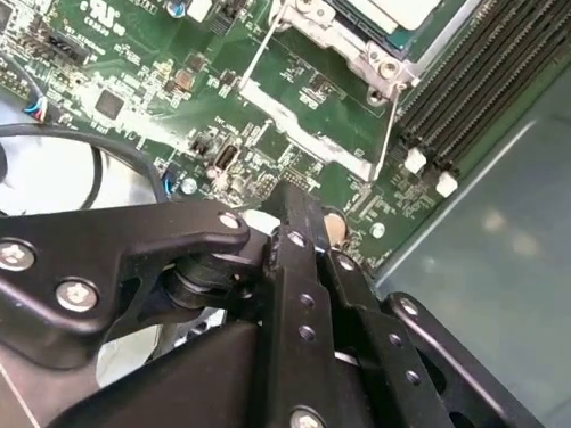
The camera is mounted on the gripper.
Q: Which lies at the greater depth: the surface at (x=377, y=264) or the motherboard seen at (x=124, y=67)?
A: The surface at (x=377, y=264)
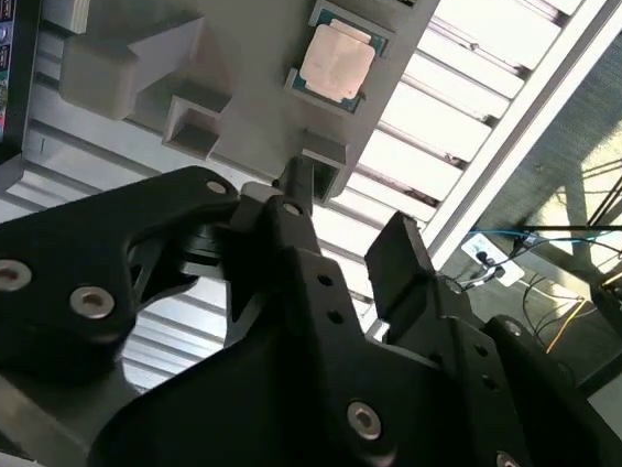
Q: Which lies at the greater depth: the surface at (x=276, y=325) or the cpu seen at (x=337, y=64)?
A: The cpu seen at (x=337, y=64)
